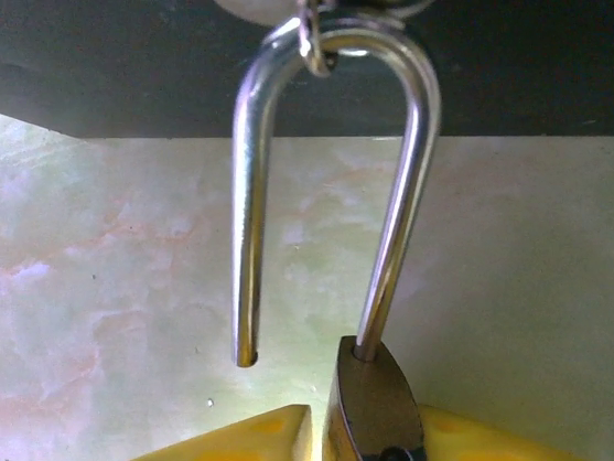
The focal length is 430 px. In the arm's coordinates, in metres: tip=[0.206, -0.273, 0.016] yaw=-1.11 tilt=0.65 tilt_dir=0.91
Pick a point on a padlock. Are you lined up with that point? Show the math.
Padlock: pixel (373, 432)
Spot straight below the gripper: (357, 399)
Error right in the image ≈ 0.010 m
Error up in the image ≈ 0.000 m
Image right, in the arm's axes = (cos(yaw), sin(yaw)) = (cos(-1.11), sin(-1.11)) = (0.445, -0.896)
Image up, in the arm's axes = (-sin(yaw), cos(yaw)) = (0.896, 0.445)
Move = error right × image right + error up × image up = 0.010 × (0.445, -0.896) + 0.000 × (0.896, 0.445) = (0.004, -0.009) m
Target = tip + move = (0.206, -0.273) + (0.004, -0.009) = (0.210, -0.282) m
Distance to move = √(0.004² + (-0.009)²) = 0.010 m
Lined up (within 0.02 m)? 0.010 < 0.02, so yes
